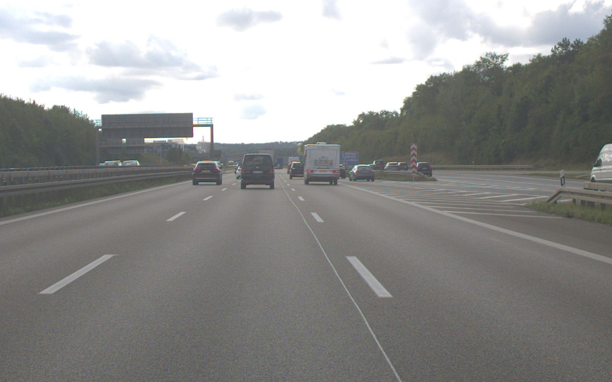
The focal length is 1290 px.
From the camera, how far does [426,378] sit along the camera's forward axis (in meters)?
9.17

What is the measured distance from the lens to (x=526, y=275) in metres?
17.6

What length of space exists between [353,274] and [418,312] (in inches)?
174

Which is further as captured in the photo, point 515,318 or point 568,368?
point 515,318

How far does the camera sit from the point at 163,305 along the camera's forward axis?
531 inches

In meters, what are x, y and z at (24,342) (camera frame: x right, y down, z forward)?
(-2.32, 1.24, 10.65)

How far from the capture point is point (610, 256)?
2094 cm

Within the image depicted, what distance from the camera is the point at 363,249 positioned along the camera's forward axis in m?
22.3

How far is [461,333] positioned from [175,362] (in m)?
2.98

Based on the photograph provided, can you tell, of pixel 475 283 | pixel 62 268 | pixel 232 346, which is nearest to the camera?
pixel 232 346

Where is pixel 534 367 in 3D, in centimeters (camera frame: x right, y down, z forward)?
(170, 131, 968)

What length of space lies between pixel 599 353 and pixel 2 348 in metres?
4.78

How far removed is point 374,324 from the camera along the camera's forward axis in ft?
40.2

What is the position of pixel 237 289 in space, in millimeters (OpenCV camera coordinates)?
(-810, 1160, 15338)

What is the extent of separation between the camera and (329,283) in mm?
16035

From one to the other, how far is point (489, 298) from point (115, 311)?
14.1 ft

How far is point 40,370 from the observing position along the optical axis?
9.33 metres

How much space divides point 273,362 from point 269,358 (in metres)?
0.18

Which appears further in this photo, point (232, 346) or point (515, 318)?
point (515, 318)

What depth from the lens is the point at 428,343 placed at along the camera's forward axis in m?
10.8

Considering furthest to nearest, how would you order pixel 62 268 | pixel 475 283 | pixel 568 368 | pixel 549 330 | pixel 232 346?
pixel 62 268, pixel 475 283, pixel 549 330, pixel 232 346, pixel 568 368

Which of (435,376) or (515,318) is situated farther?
(515,318)

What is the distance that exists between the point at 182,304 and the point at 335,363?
13.4 feet
